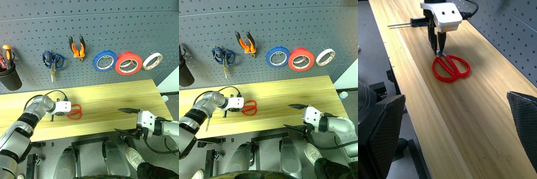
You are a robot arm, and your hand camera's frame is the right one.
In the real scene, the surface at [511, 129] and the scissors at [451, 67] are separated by 189 mm, point to point.
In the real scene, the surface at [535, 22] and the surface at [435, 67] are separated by 234 mm, point to point.
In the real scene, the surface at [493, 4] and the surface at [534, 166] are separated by 423 mm, point to point.
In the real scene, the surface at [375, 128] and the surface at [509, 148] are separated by 244 mm, point to point.
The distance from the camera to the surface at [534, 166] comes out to 77 mm.
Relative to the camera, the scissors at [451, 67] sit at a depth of 362 mm.
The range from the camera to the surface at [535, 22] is 314 mm.
